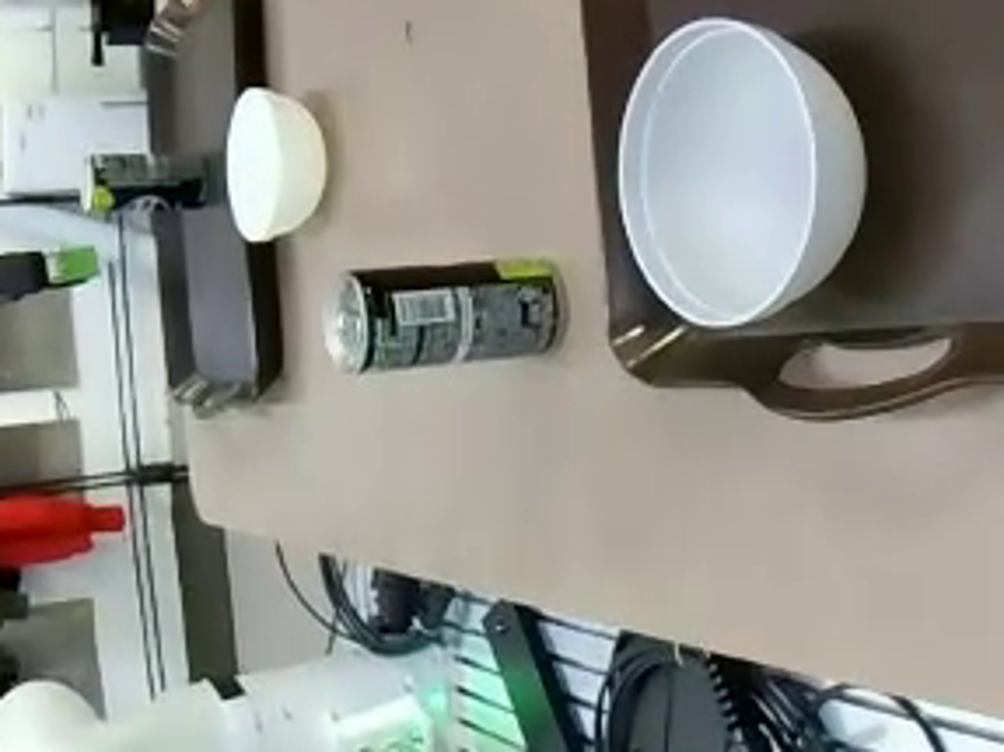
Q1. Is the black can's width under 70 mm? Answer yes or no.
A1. Yes

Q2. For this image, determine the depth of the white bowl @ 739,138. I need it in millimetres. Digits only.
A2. 483

